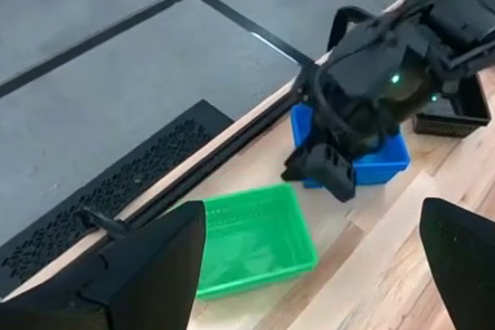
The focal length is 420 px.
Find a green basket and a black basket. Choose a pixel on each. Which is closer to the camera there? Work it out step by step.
Green basket: at (260, 251), depth ≈ 56.0 cm
Black basket: at (456, 117), depth ≈ 64.4 cm
Depths: 56.0 < 64.4
Answer: green basket
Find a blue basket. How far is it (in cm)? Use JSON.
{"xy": [383, 163], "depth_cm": 56.9}
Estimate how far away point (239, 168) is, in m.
0.641
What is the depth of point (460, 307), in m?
0.089
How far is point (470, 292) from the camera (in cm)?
8.4
